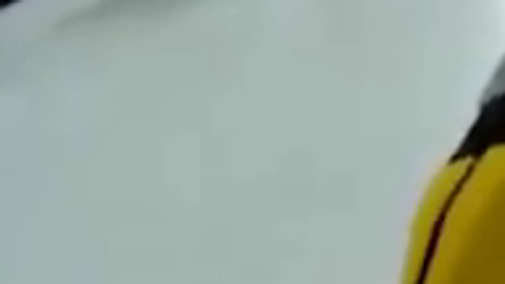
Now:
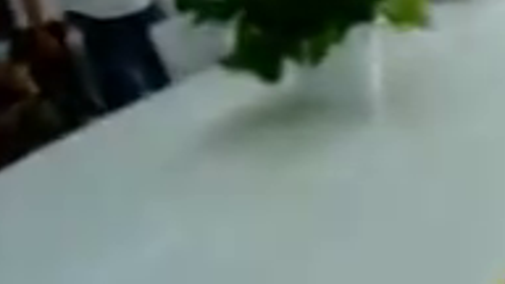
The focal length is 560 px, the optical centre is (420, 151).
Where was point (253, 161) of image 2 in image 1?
[122, 25]
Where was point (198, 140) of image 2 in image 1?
[70, 17]
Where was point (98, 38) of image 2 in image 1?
out of view
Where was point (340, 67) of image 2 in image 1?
out of view
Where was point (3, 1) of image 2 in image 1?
out of view
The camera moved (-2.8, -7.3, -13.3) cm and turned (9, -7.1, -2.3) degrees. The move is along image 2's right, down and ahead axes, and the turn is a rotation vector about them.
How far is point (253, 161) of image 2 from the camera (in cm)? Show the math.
Match in image 1: (122, 25)
Lens distortion: too large to triangulate
Estimated depth ≈ 71.5 cm
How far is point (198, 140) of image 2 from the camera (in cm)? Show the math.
Match in image 1: (70, 17)
Lens distortion: too large to triangulate
Estimated depth ≈ 82.5 cm
